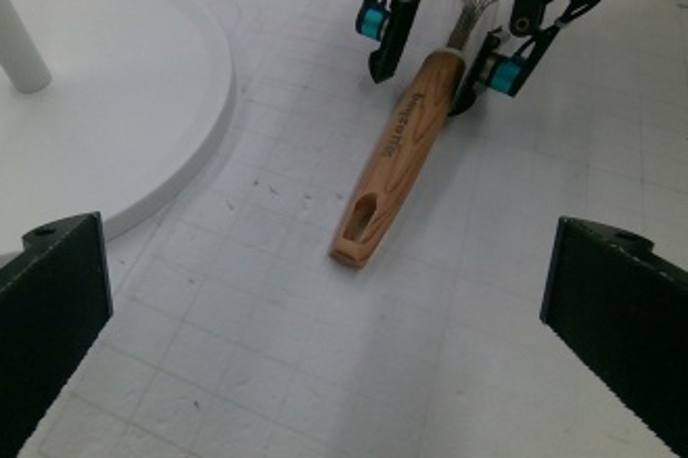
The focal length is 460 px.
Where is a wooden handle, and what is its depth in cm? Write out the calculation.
Location: (402, 149)
Edges: (377, 147), (418, 168)
Span in the image = sqrt((418 - 377)^2 + (168 - 147)^2) = 46 px
Physical span: about 2.0 cm
Depth = focal length * physical span / span in the image = 460 * 2.0 / 46 = 20.0 cm
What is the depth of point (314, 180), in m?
0.214
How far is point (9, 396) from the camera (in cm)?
6.4
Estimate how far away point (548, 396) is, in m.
0.161
